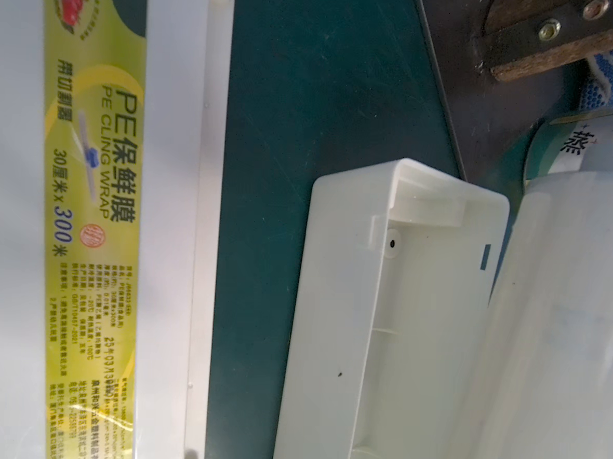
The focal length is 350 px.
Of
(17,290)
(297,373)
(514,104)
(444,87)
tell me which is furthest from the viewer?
(514,104)

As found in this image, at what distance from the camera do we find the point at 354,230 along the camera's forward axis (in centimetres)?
16.9

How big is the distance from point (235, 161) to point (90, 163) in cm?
7.2

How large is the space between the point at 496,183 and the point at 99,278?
287 mm

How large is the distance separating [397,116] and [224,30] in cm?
12.2

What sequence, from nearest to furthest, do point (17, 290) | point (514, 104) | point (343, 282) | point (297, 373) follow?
1. point (17, 290)
2. point (343, 282)
3. point (297, 373)
4. point (514, 104)

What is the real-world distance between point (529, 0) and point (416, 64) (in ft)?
0.23

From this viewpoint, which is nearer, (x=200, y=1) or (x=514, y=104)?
(x=200, y=1)

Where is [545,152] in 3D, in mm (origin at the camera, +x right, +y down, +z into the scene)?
(188, -54, 304)

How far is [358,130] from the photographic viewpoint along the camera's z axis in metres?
0.22

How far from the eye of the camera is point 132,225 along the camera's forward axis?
0.13 meters

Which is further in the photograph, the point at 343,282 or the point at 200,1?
the point at 343,282

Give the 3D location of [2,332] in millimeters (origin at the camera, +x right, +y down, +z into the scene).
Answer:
(-100, 32, 104)

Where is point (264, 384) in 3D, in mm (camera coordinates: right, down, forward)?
(-25, 86, 194)

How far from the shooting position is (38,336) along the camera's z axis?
110mm

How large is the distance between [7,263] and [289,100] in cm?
14.2

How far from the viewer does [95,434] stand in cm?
12.0

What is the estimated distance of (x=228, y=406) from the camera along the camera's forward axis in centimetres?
18.2

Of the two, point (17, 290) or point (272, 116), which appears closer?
point (17, 290)

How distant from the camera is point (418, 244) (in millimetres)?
211

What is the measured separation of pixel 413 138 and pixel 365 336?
140mm

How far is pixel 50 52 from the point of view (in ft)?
0.37

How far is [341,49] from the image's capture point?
20.8 centimetres
